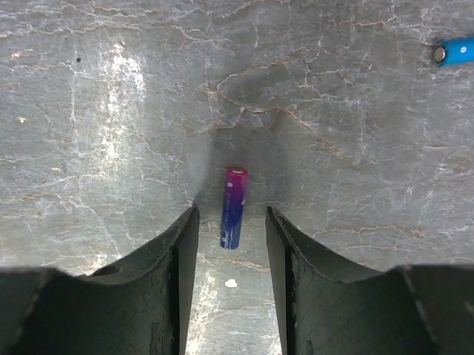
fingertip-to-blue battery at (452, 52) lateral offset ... Right: 0.09 m.
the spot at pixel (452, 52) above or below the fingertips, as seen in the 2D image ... Above.
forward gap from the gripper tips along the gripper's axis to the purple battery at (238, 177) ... 0.01 m.
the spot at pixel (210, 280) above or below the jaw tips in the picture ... Below.
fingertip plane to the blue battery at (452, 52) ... 0.04 m.
